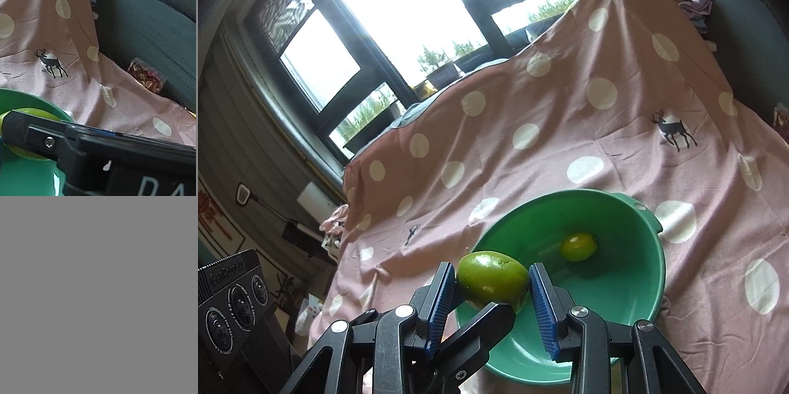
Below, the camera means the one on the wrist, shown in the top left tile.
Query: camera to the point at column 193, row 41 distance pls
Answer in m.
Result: 0.669 metres
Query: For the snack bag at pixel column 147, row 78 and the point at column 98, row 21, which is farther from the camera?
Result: the point at column 98, row 21
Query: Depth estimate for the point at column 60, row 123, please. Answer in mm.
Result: 93 millimetres
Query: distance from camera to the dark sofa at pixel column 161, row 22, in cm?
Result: 70.6 centimetres
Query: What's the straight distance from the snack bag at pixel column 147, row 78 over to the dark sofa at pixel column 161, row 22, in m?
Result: 0.252 metres
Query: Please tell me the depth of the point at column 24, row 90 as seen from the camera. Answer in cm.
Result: 40.4 centimetres
